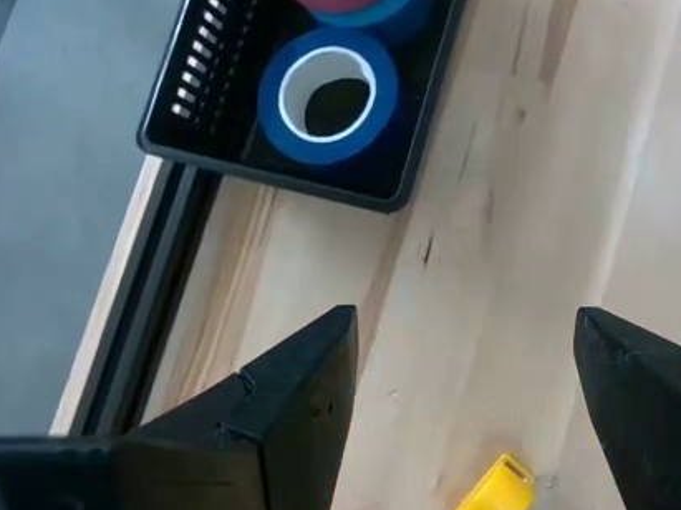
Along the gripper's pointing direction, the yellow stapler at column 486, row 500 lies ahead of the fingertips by 2.3 in.
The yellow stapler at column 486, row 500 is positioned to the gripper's right.
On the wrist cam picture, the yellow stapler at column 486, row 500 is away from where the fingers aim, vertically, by 4.0 in down.
